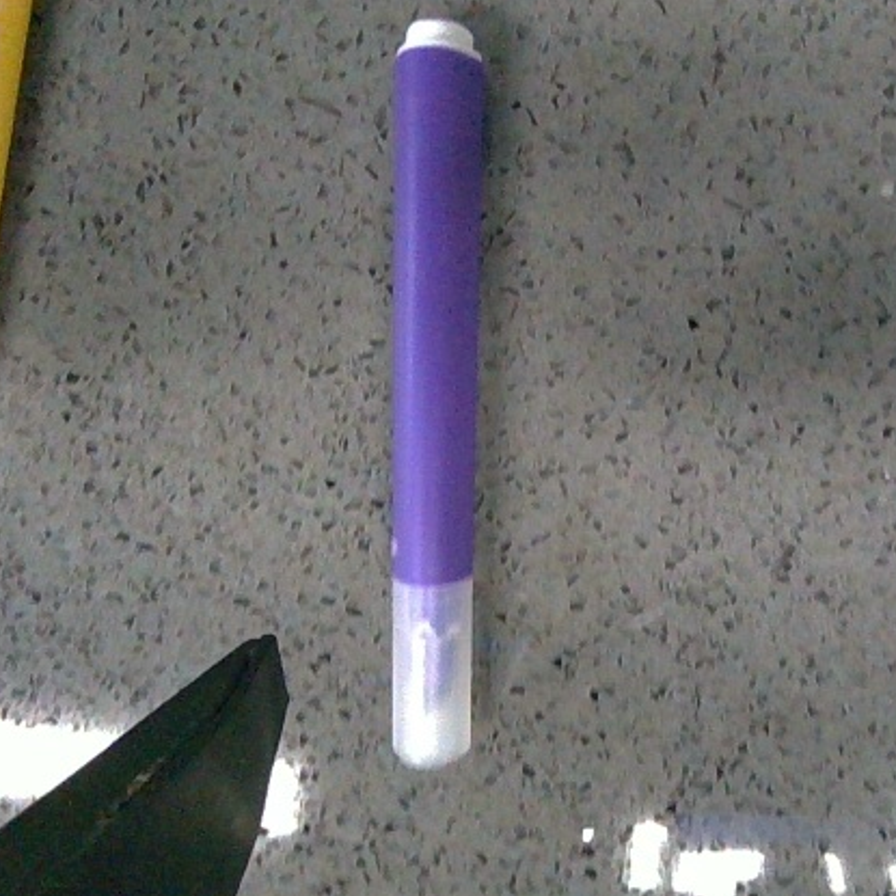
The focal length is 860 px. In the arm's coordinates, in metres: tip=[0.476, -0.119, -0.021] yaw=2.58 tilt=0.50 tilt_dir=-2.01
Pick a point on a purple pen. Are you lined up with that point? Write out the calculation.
Purple pen: pixel (439, 70)
Spot straight below the gripper: (604, 595)
Gap right in the image: about -0.031 m
Gap up in the image: about 0.090 m
Image right, in the arm's axes = (cos(yaw), sin(yaw)) = (cos(2.58), sin(2.58)) = (-0.846, 0.533)
Image up, in the arm's axes = (-sin(yaw), cos(yaw)) = (-0.533, -0.846)
Move = gap right * image right + gap up * image up = -0.031 * (-0.846, 0.533) + 0.090 * (-0.533, -0.846) = (-0.022, -0.093) m
Goal = tip + move = (0.476, -0.119) + (-0.022, -0.093) = (0.454, -0.212) m
Distance to move = sqrt((-0.022)^2 + (-0.093)^2) = 0.096 m
Lined up (within 0.02 m)? 0.096 >= 0.02, so no
